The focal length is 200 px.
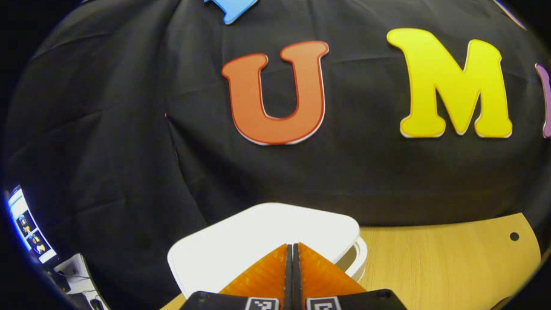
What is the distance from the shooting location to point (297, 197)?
50.7 cm

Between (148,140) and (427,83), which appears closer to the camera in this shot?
(427,83)

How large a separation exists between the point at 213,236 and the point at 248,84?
405mm

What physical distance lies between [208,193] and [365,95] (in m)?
0.60

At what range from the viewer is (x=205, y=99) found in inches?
20.98

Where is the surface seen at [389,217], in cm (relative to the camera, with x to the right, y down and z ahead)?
(31.3, 19.5, 43.9)

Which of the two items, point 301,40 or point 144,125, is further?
point 144,125

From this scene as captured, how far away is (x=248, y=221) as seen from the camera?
0.25m

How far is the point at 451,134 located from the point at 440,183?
13.6 cm

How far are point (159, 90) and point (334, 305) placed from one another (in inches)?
30.51

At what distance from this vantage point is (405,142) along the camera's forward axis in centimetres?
34.0

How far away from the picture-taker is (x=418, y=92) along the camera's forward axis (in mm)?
298

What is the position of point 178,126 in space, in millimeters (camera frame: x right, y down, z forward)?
(-333, -114, 599)

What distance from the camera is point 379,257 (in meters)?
0.37

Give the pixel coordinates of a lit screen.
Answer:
[29, 234]

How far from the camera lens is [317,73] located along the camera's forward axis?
1.275 feet

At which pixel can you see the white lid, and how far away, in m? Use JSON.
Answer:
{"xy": [250, 240], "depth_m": 0.208}

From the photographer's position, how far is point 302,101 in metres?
0.42

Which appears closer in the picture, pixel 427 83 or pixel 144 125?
pixel 427 83
